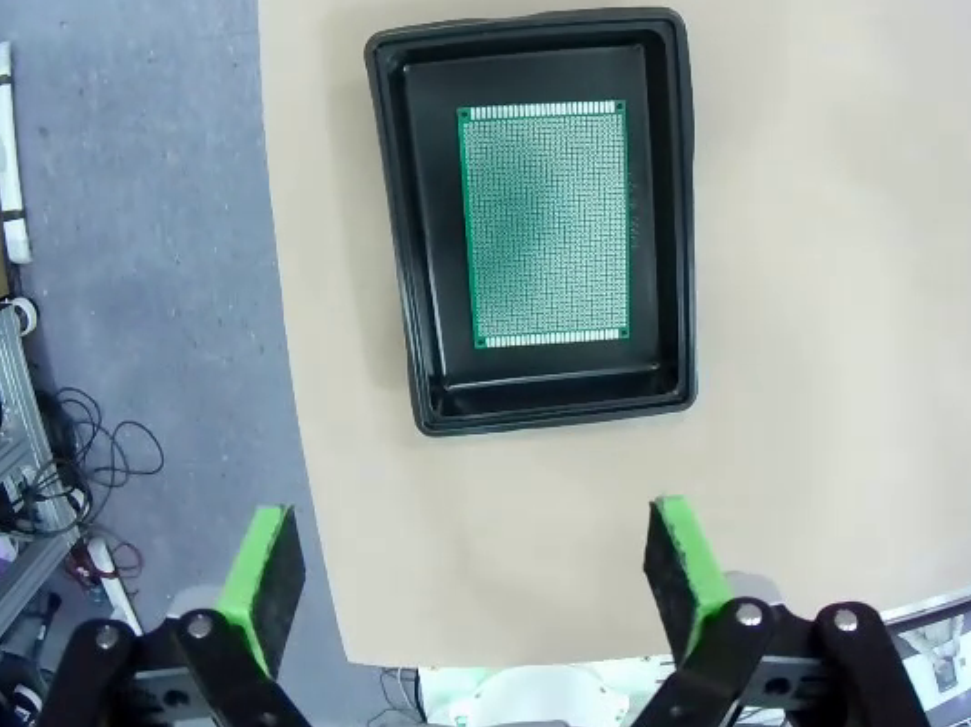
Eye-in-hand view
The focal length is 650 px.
How wide does the shallow black rectangular plastic tray at 430,69 measure in centimetres? Reply in plain English. Answer: About 13.4 centimeters.
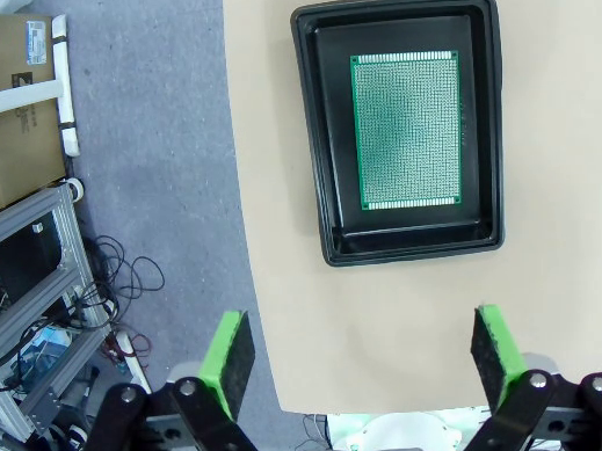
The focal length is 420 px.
How wide does the pale green gridded board at 406,93 measure in centimetres? Reply in plain English. Answer: About 7.9 centimeters.
